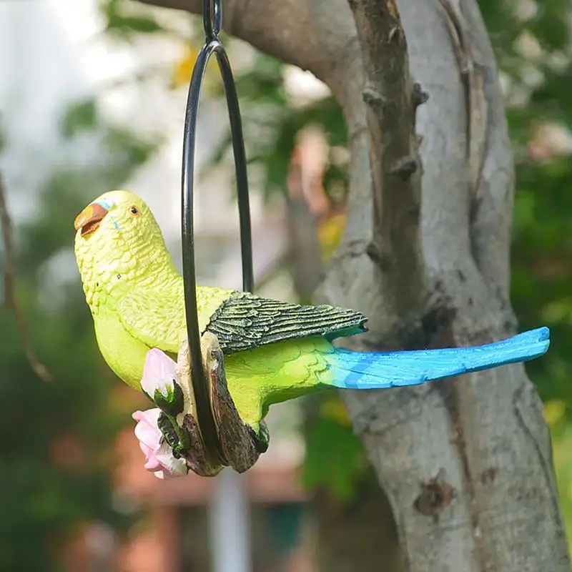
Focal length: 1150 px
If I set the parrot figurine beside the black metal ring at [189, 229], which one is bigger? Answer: the parrot figurine
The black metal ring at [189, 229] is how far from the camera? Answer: 480 millimeters
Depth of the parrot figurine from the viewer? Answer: 511 millimeters
